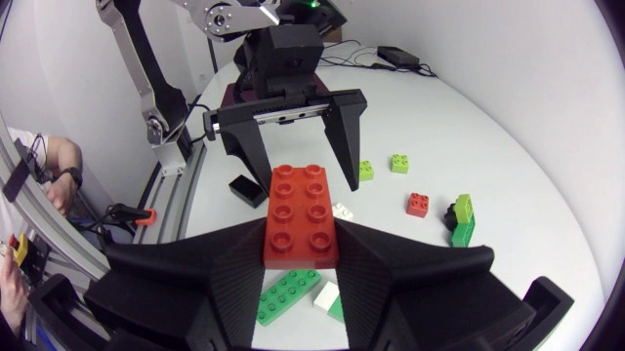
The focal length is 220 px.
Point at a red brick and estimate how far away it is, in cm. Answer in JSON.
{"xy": [300, 214], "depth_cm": 10.3}
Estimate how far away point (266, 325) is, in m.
0.207
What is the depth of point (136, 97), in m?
1.312
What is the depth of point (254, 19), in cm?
19.7
